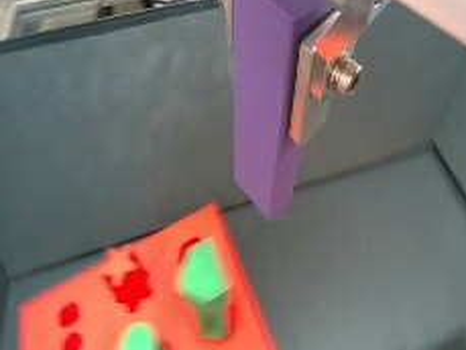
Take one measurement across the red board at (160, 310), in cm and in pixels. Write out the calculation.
True size ~ 25.9 cm
Edges: (21, 310), (259, 310)
Size in pixels = 259 - 21 = 238 px
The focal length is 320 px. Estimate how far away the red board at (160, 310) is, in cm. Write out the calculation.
Distance from the camera = focal length * true size / size in pixels = 320 * 25.9 / 238 = 34.8 cm
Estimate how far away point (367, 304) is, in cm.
40.0
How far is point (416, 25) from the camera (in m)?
0.480
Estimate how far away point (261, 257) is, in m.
0.430
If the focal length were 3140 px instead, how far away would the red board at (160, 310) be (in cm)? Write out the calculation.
Distance from the camera = focal length * true size / size in pixels = 3140 * 25.9 / 238 = 341.7 cm
